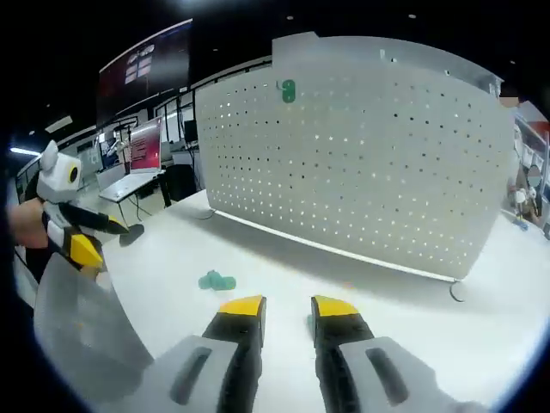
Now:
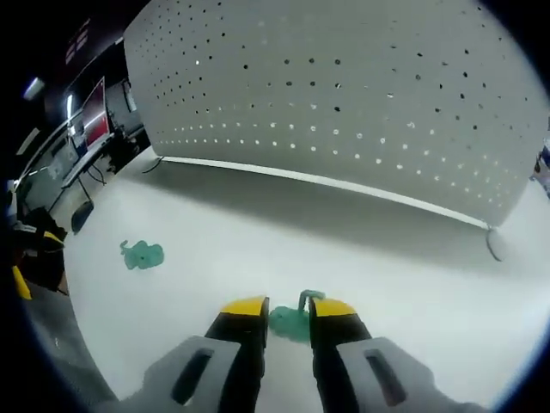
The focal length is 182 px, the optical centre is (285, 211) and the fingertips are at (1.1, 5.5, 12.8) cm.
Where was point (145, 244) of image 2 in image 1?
[219, 274]
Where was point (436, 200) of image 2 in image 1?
[412, 263]
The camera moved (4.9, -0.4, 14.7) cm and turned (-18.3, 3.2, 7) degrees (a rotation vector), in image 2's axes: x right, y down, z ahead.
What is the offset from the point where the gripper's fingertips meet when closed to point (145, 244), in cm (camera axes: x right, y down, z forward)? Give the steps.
In image 1: (219, 274)
Lens distortion: too large to triangulate
Estimated depth ≈ 17.5 cm
Right of the camera ≈ -17.6 cm
Down from the camera ≈ 4.2 cm
From the fingertips = (right, down, depth) - fingertips = (-17.6, 4.2, 17.5) - (1.1, 5.5, 12.8) = (-18.7, -1.3, 4.7) cm
Between the fingers? no
